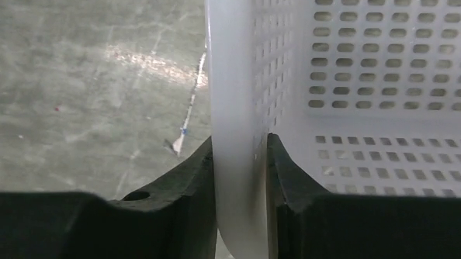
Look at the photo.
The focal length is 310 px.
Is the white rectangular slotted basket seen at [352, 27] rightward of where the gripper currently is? Yes
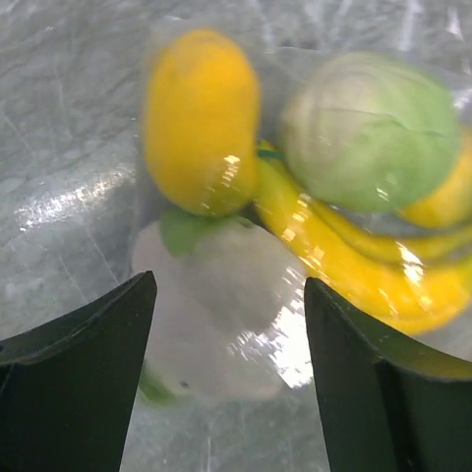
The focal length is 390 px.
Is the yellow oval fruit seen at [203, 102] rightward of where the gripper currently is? No
